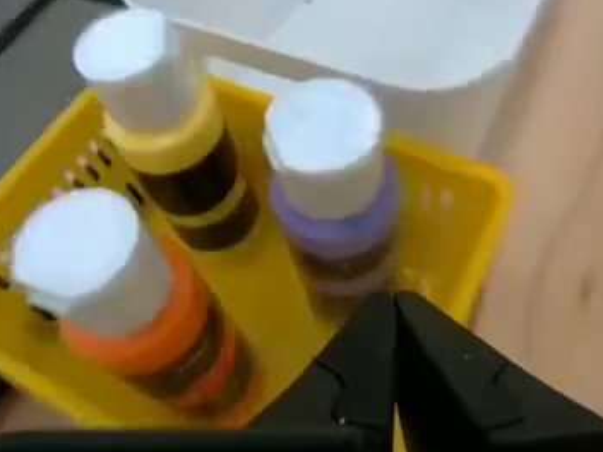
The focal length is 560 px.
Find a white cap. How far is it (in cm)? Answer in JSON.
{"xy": [322, 120], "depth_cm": 12.1}
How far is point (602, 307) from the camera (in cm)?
19.9
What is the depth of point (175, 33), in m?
0.148
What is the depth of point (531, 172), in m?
0.231
